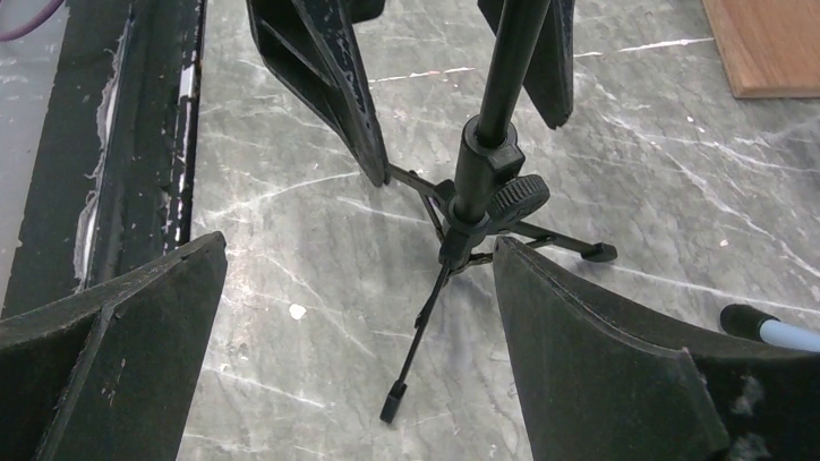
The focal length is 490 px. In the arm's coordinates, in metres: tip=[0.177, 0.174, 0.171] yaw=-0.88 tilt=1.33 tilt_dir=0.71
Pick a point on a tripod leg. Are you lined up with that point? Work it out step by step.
Tripod leg: at (396, 392)
Where the gripper would land if it went straight down: (384, 340)
Offset right in the image ≈ 0.007 m
Offset up in the image ≈ -0.031 m
Image right, in the arm's axes = (cos(yaw), sin(yaw)) = (cos(-0.88), sin(-0.88)) = (0.637, -0.771)
Image up, in the arm's axes = (-sin(yaw), cos(yaw)) = (0.771, 0.637)
Move = offset right × image right + offset up × image up = 0.007 × (0.637, -0.771) + (-0.031) × (0.771, 0.637) = (-0.019, -0.025) m
Target = tip + move = (0.177, 0.174) + (-0.019, -0.025) = (0.158, 0.149) m
Length of the move = √((-0.019)² + (-0.025)²) = 0.031 m
Lined up (within 0.02 m)? 0.031 ≥ 0.02, so no
